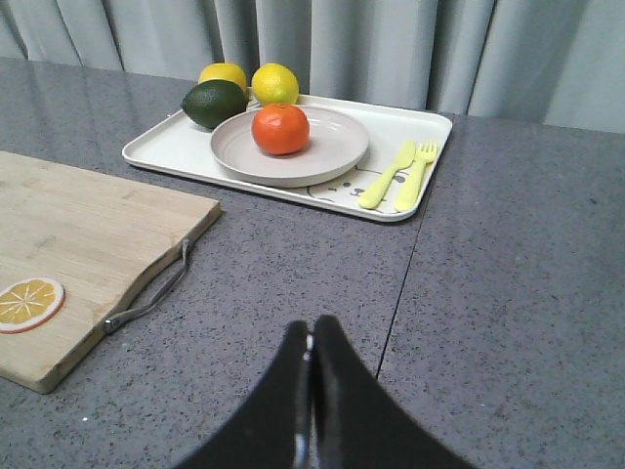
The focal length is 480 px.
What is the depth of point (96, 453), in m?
0.309
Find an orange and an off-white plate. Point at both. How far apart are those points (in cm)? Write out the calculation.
Orange: pixel (280, 127), depth ≈ 57.2 cm
Off-white plate: pixel (337, 146), depth ≈ 62.2 cm
Difference across the image ≈ 7.2 cm
Depth difference = 62.2 − 57.2 = 5.0 cm
Straight-line distance = √(difference across the image² + depth difference²) = √(7.2² + 5.0²) = 8.8 cm
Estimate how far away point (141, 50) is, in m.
0.859
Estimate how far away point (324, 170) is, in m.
0.572
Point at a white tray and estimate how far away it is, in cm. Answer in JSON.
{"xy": [174, 147], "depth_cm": 63.8}
